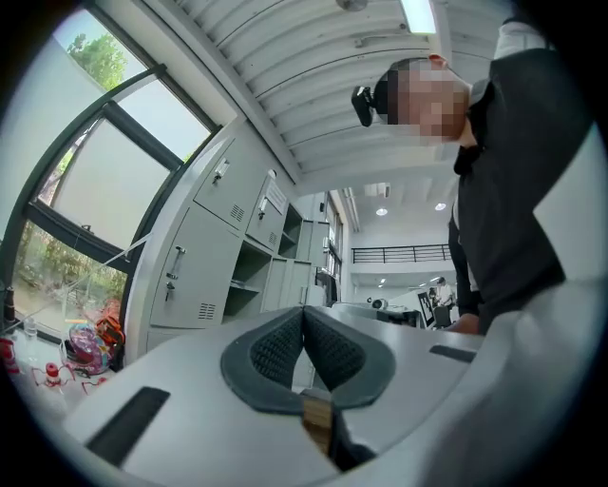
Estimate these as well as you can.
Operator: For the spot at (217, 252) and the spot at (322, 293), whose distance to the camera is larger?
Robot: The spot at (322, 293).
Operator: For the spot at (311, 123) and the spot at (418, 243), whose distance to the camera is larger?
Robot: The spot at (418, 243).
Operator: Distance of the spot at (378, 256) from the lens? Report lengths in centimeters.
Robot: Roughly 633 cm.
Operator: Compute the depth of the spot at (415, 235) in camera coordinates. Report lengths in centimeters.
Robot: Roughly 577 cm.
Operator: How much distance separates the camera from the spot at (419, 217)? Report lengths in centimeters.
Robot: Roughly 582 cm.
Operator: I'm wondering how far the spot at (311, 123) is from the spot at (378, 256). Report lengths in centimeters.
Robot: Roughly 642 cm.
